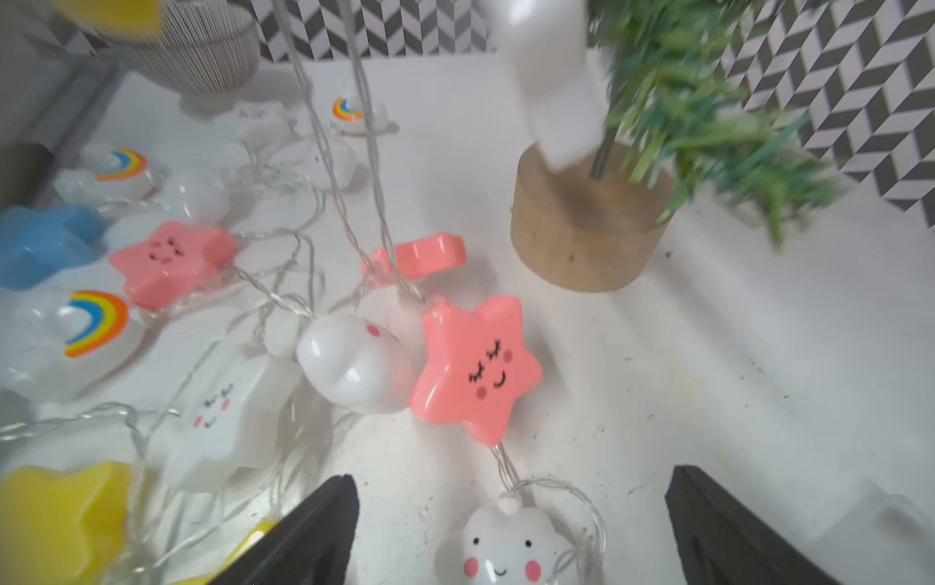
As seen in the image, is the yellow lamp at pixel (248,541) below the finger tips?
Yes.
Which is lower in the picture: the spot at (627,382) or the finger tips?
The finger tips are lower in the picture.
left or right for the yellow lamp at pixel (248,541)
Easy: left.
